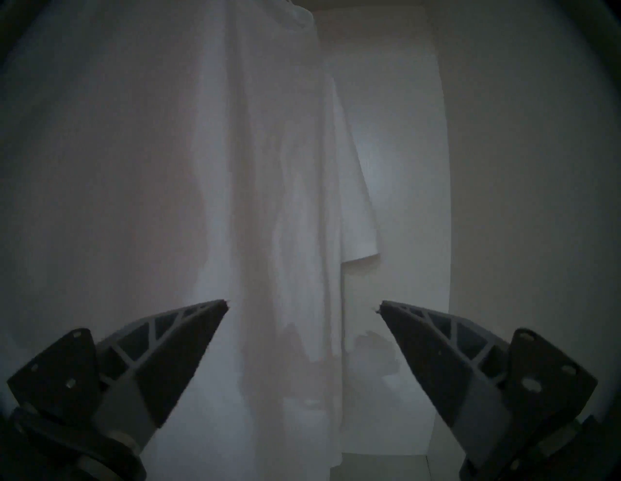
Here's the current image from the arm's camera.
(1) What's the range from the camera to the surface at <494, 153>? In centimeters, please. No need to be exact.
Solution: Approx. 25 cm
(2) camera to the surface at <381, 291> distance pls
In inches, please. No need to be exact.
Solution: Approx. 16 in
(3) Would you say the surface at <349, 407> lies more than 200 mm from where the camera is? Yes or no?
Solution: Yes
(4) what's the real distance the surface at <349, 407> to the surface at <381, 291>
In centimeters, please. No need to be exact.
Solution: Approx. 25 cm
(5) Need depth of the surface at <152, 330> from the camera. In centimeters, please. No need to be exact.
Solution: Approx. 7 cm
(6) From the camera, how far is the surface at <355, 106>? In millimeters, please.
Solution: Approx. 398 mm
